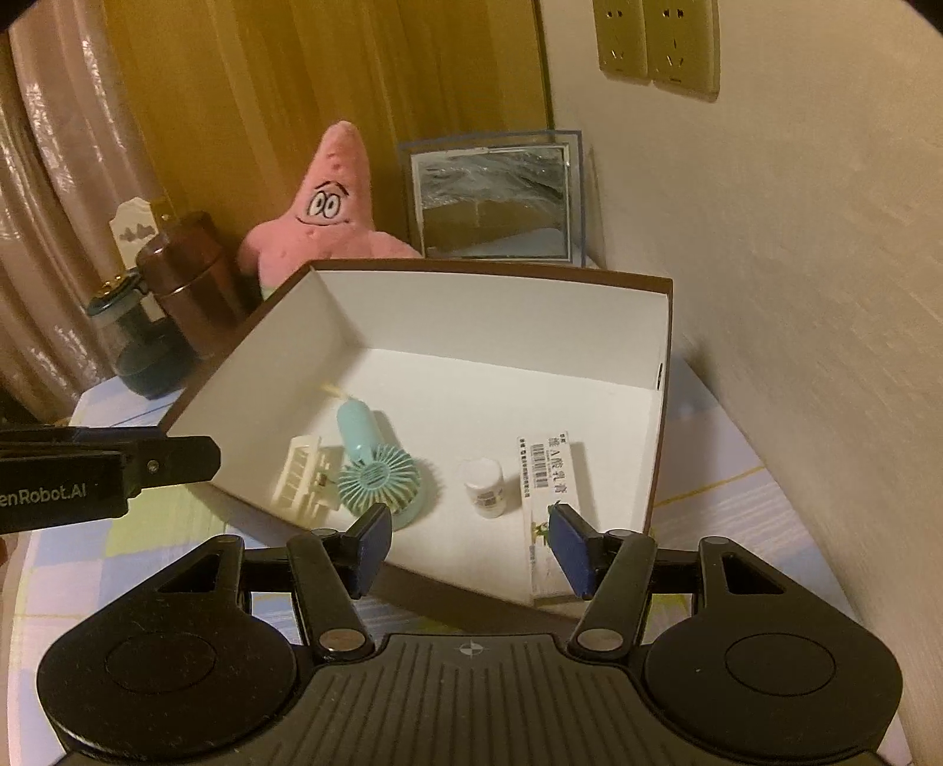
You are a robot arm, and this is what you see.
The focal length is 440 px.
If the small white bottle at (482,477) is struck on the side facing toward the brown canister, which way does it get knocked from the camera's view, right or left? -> right
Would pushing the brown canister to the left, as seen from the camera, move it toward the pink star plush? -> no
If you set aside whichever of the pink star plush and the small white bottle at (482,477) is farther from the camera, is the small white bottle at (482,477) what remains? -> yes
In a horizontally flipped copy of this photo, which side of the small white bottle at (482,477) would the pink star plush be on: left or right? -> right
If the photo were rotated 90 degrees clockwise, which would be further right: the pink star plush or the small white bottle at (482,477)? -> the pink star plush
